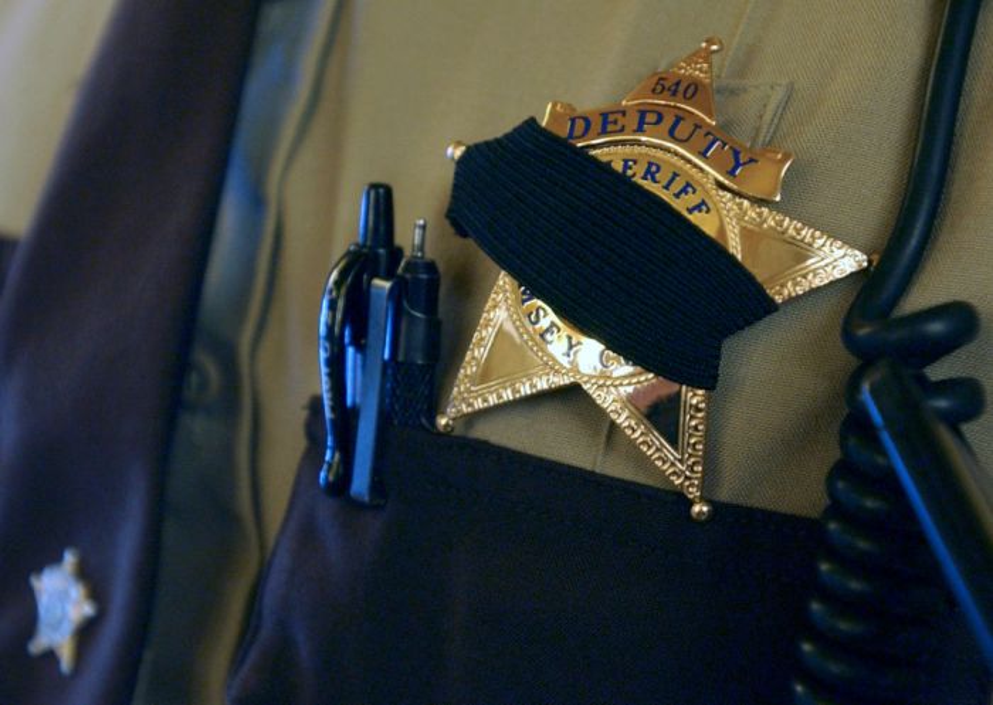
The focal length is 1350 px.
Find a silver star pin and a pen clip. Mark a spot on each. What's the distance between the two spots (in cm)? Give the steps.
Silver star pin: pixel (61, 610), depth ~ 25.0 cm
Pen clip: pixel (334, 362), depth ~ 21.4 cm
Offset in the image plane ~ 7.2 cm
Depth offset = 25.0 - 21.4 = 3.6 cm
Total distance = sqrt(offset in the image plane**2 + depth offset**2) = sqrt(7.2**2 + 3.6**2) = 8.0 cm
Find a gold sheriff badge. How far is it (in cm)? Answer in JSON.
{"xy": [702, 196], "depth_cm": 19.6}
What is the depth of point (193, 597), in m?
0.260
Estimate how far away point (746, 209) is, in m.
0.195
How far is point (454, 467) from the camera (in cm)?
21.3
